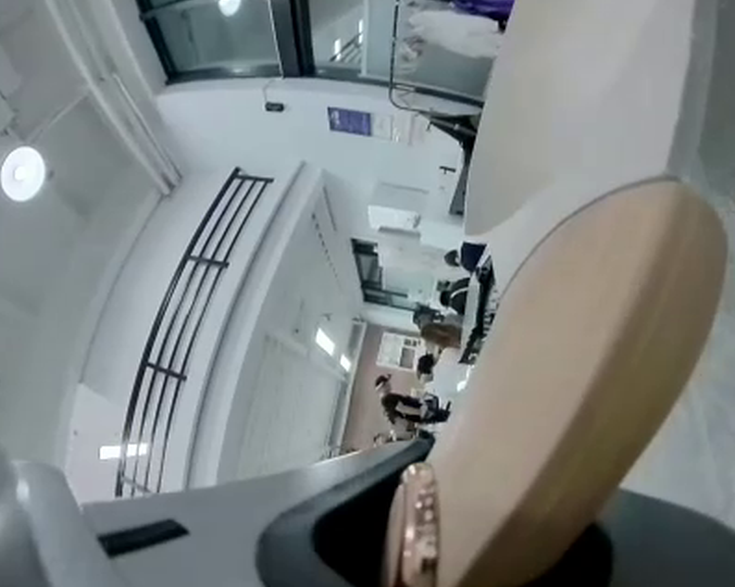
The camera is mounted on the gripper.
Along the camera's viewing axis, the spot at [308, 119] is 2833mm out.
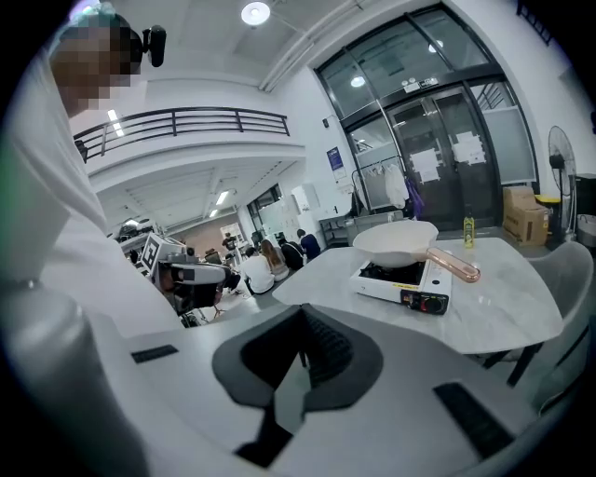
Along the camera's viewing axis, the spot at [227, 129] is 2237mm out.
